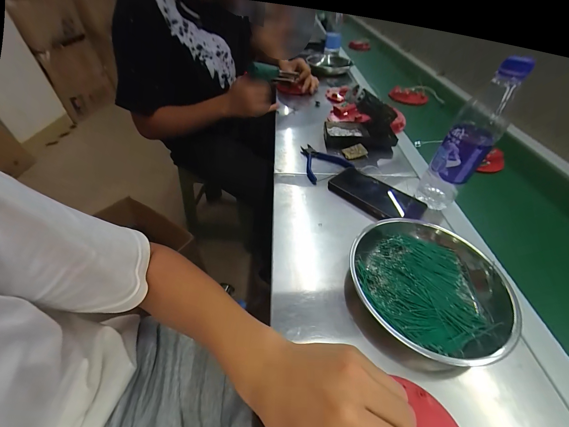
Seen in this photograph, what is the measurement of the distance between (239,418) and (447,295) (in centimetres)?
32.7

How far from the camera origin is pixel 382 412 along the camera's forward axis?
166 millimetres

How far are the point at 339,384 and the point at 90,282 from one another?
0.785 feet

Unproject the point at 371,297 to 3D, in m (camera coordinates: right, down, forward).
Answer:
(0.107, 0.104, 0.298)

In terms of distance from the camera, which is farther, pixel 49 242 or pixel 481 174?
pixel 481 174

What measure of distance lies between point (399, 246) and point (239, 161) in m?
0.645

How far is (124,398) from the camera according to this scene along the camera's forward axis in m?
0.287

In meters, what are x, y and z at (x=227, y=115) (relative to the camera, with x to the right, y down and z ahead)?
(-0.178, -0.303, 0.754)

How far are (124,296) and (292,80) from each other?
2.516 feet

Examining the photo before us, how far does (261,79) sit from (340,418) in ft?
2.664

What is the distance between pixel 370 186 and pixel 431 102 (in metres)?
0.601

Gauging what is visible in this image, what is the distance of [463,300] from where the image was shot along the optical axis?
30.6 centimetres

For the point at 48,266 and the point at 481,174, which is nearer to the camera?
the point at 48,266

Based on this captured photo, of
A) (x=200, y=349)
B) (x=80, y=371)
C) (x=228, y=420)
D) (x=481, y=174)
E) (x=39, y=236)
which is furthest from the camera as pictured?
(x=481, y=174)

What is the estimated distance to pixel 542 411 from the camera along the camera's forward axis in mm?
239

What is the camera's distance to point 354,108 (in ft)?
2.226

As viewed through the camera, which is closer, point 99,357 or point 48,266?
point 48,266

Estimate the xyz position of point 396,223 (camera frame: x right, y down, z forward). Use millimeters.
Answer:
(171, 15, 371)

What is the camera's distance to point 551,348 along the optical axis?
0.282 meters

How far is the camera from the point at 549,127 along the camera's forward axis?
0.612 m

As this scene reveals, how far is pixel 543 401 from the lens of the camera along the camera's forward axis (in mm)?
245

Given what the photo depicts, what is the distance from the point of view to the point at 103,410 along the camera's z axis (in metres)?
0.265

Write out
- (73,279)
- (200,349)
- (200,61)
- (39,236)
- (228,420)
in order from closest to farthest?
1. (39,236)
2. (73,279)
3. (228,420)
4. (200,349)
5. (200,61)
